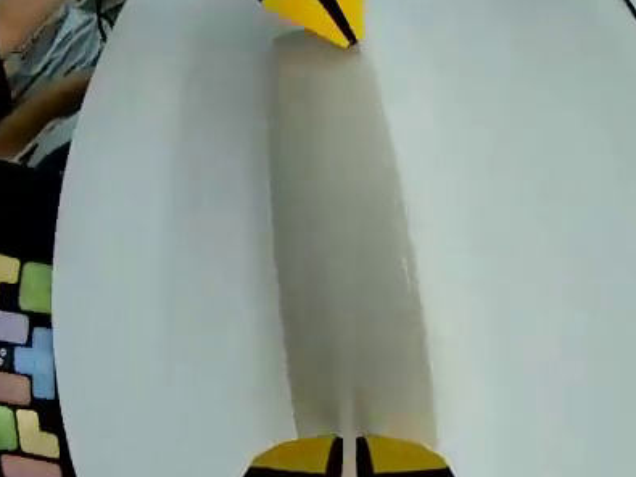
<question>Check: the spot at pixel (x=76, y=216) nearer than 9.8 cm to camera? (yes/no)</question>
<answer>no</answer>
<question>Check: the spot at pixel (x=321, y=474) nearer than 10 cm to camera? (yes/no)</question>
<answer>yes</answer>
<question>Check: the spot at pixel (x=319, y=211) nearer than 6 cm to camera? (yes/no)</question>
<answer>no</answer>
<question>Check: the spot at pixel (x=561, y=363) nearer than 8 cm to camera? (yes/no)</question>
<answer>no</answer>
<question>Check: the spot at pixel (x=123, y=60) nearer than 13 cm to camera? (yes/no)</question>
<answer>no</answer>
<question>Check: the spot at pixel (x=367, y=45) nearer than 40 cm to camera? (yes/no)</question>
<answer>yes</answer>
